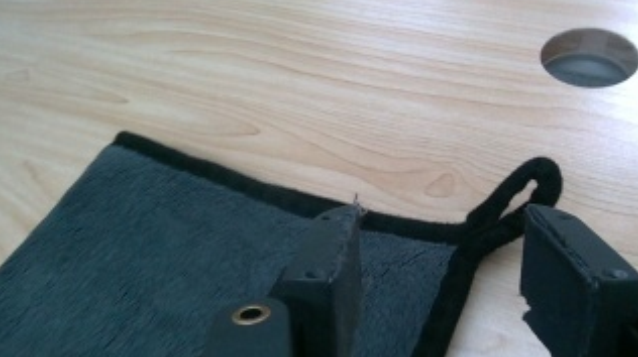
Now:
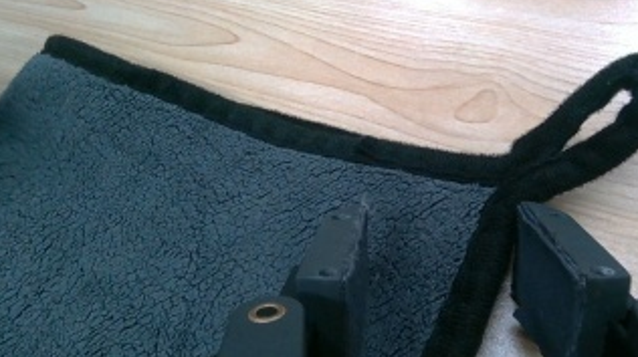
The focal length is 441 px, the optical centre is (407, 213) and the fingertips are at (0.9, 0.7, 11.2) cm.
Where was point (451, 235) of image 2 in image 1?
[430, 277]
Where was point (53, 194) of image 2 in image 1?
[125, 253]
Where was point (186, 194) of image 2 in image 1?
[233, 252]
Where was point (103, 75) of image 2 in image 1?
[168, 164]
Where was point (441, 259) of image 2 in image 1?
[423, 294]
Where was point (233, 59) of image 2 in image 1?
[255, 147]
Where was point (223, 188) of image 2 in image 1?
[262, 248]
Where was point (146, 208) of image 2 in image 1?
[202, 263]
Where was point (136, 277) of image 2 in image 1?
[198, 314]
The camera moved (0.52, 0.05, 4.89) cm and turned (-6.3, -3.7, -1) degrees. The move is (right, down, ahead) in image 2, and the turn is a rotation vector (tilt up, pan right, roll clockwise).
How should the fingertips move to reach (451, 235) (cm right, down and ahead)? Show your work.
In image 1: (430, 277)
Lens distortion: small
Corrected for the turn = (430, 277) rotated by (6.3, 3.7, 1) degrees = (458, 229)
Parallax in x = 458 − 451 = 7 px, too small to triangulate
Depth by eye ≈ 9.7 cm
Right of the camera = (x − centre x) × depth ÷ focal length = (451 − 407) × 9.7 ÷ 441 = 1.0 cm
Down from the camera = (y − centre y) × depth ÷ focal length = (235 − 213) × 9.7 ÷ 441 = 0.5 cm
From the fingertips = (right, down, depth) − fingertips = (1.0, 0.5, 9.7) − (0.9, 0.7, 11.2) = (0.1, -0.2, -1.5) cm
If I closed now, would that point be between the fingertips? yes
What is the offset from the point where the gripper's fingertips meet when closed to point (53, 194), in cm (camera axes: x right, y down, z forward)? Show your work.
In image 1: (125, 253)
Lens distortion: small
Corrected for the turn = (125, 253) rotated by (6.3, 3.7, 1) degrees = (164, 199)
Parallax in x = 164 − 53 = 111 px
Pixels from centre = 164 − 407 = -243 px
Depth = (focal length × move right − pixels from centre × move ahead) ÷ parallax = (441 × 0.52 − (-243) × 4.89) ÷ 111 = (229.32 − (-1188.27)) ÷ 111 = 1417.59 ÷ 111 = 12.8 cm
Right of the camera = (x − centre x) × depth ÷ focal length = (53 − 407) × 12.8 ÷ 441 = -10.3 cm
Down from the camera = (y − centre y) × depth ÷ focal length = (194 − 213) × 12.8 ÷ 441 = -0.6 cm
From the fingertips = (right, down, depth) − fingertips = (-10.3, -0.6, 12.8) − (0.9, 0.7, 11.2) = (-11.2, -1.3, 1.6) cm
If I closed now, would that point be between the fingertips? no
